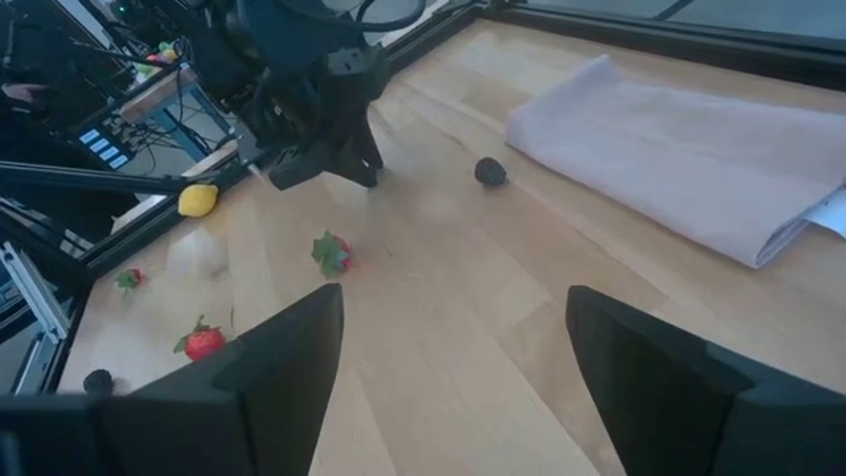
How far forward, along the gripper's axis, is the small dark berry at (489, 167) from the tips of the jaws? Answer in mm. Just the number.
281
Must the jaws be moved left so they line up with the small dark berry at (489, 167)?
no
